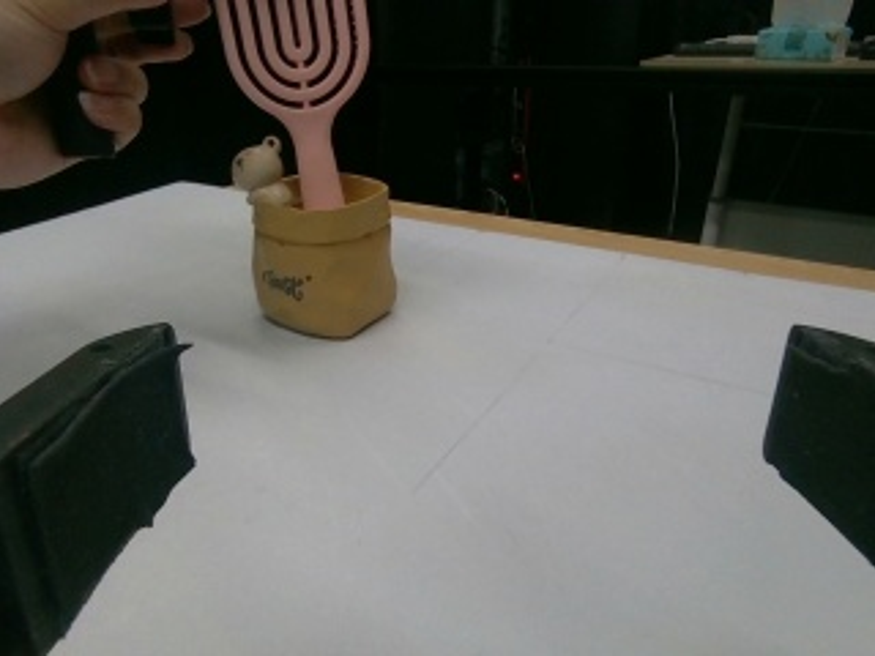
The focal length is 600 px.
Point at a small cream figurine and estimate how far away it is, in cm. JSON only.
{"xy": [255, 170], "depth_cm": 31.1}
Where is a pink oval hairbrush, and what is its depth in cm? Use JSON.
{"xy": [296, 42], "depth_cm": 30.5}
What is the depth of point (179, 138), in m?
1.236
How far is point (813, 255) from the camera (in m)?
1.493
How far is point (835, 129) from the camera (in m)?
1.374
